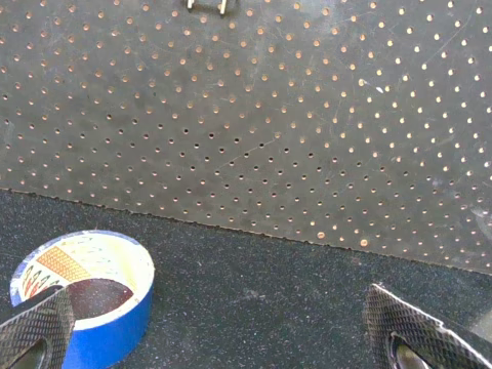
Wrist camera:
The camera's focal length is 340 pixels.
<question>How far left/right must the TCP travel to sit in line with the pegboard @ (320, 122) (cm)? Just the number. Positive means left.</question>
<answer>-9.3</answer>
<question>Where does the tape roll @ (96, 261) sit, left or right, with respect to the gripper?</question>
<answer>left</answer>
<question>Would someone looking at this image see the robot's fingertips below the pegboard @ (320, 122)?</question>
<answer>yes</answer>
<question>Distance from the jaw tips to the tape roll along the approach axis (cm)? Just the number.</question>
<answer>12.6</answer>
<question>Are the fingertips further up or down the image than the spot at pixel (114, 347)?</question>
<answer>up</answer>
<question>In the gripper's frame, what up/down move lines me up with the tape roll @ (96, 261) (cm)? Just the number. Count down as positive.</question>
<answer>9.9</answer>
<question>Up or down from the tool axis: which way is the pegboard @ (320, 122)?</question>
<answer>down</answer>
